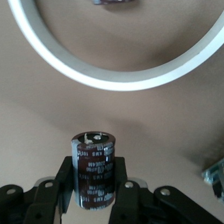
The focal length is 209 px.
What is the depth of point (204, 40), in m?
0.143
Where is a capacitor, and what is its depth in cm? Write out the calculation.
Pixel: (93, 170)
Endpoints: (93, 131), (93, 210)
Apparent size = 210 − 131 = 79 px
Actual size ≈ 5.2 cm
Depth = focal length × actual size ÷ apparent size = 209 × 5.2 ÷ 79 = 13.8 cm
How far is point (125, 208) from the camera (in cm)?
9.0
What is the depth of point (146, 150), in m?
0.201
